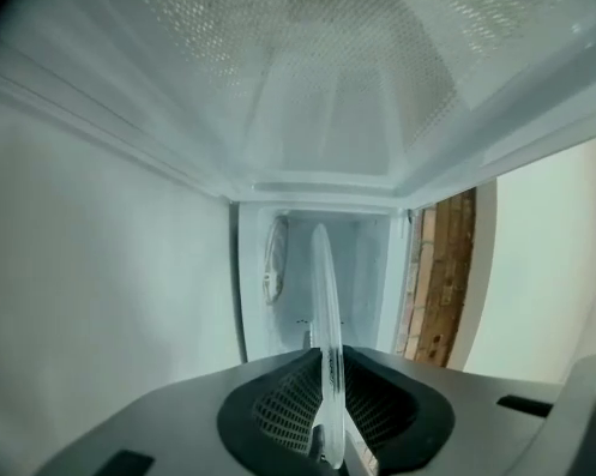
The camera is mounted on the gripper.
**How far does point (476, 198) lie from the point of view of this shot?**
17.6 in.

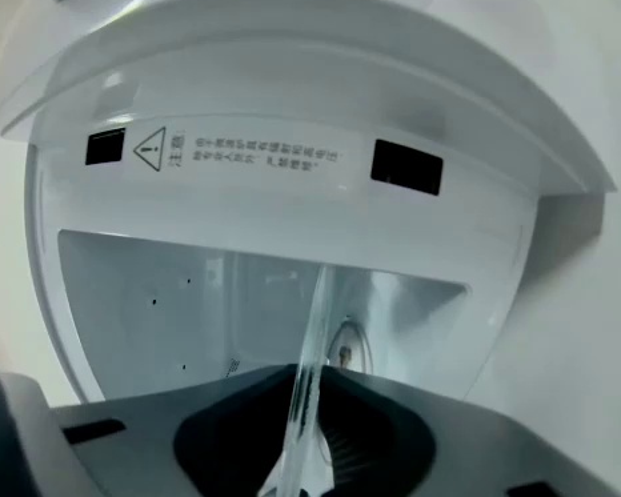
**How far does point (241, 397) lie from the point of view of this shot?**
2.3 in.

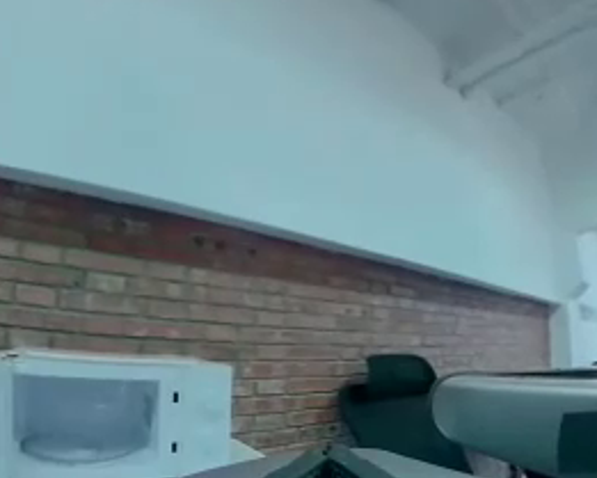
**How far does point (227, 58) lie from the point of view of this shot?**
46.4 in.

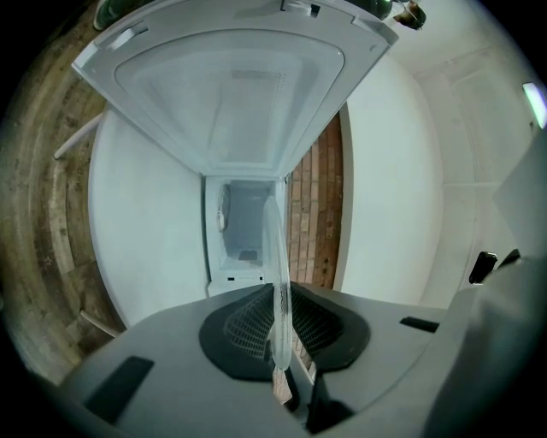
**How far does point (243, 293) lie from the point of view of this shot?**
3.2 in.

